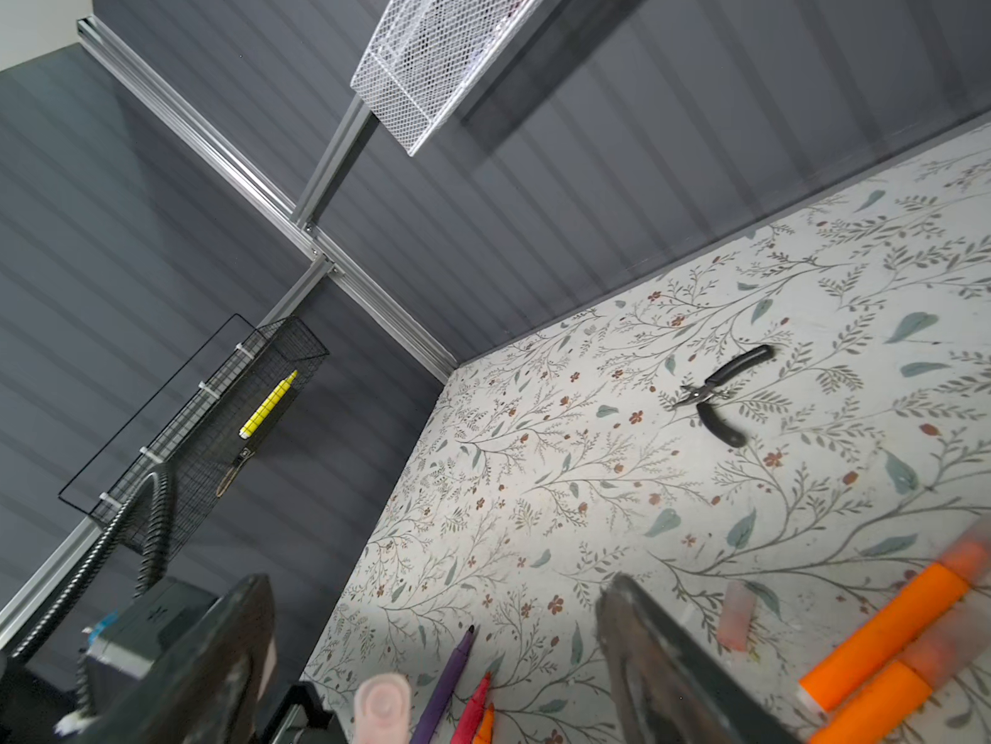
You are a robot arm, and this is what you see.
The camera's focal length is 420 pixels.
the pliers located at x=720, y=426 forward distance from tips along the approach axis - 23.9 centimeters.
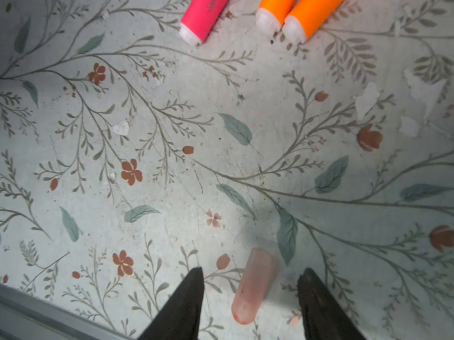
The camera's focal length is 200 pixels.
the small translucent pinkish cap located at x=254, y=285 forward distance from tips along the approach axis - 1.7 centimeters.
